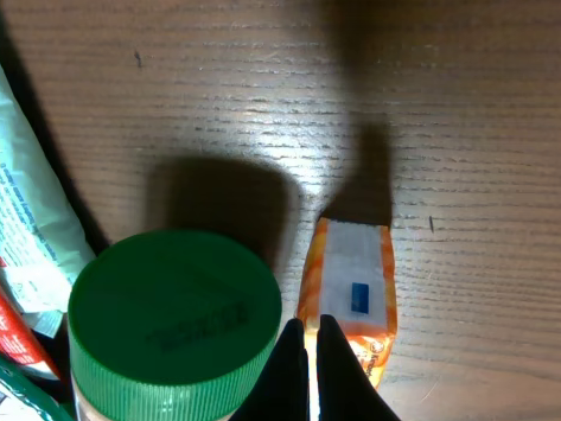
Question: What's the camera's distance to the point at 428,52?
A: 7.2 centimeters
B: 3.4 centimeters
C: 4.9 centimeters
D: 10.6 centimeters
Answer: D

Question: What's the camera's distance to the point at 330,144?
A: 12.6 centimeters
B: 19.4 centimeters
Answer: A

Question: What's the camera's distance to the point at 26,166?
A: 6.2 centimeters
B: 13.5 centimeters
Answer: B

